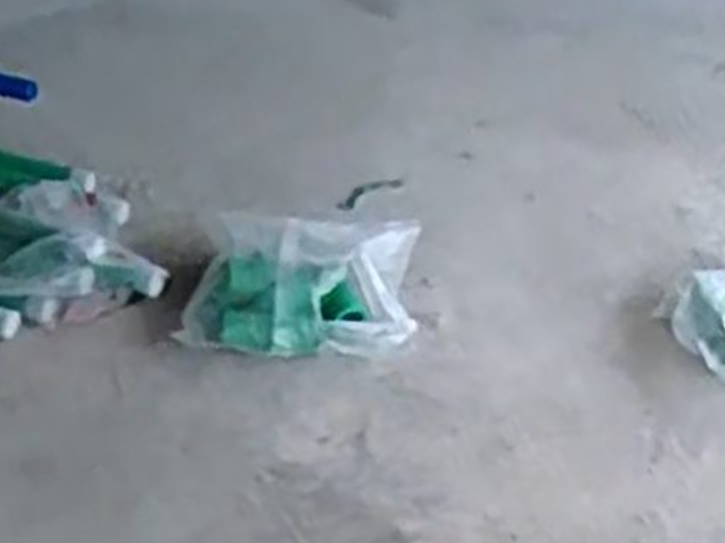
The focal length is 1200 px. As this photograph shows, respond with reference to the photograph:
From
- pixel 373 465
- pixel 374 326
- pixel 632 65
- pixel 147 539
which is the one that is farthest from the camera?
pixel 632 65

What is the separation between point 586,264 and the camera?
1.320 metres

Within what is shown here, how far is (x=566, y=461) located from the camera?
1.061 metres

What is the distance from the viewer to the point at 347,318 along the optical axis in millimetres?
1140

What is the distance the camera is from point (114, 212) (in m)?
1.262

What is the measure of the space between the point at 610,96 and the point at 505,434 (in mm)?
686

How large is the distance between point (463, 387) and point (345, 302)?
0.137m

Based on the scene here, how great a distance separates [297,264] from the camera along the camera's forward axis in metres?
1.159

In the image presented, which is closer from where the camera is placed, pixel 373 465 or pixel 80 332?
pixel 373 465

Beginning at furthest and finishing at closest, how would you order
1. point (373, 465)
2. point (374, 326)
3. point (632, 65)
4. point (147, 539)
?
point (632, 65), point (374, 326), point (373, 465), point (147, 539)

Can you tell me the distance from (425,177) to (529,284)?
23.4 centimetres

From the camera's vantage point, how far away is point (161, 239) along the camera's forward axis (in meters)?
1.301

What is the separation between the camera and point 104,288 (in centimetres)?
116.2

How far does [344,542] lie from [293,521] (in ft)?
0.147

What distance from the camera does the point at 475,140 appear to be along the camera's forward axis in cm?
149.1

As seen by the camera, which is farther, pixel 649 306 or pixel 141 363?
pixel 649 306

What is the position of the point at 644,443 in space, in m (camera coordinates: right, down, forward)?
(0.253, 0.154, 1.074)

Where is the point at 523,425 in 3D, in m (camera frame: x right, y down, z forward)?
(0.148, 0.142, 1.105)

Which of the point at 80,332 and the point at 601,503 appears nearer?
the point at 601,503

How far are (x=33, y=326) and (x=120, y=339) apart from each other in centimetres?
8.4

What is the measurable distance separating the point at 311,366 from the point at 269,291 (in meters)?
0.085

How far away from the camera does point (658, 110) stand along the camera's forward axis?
1597 millimetres

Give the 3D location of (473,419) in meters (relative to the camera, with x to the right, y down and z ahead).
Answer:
(0.102, 0.136, 1.105)
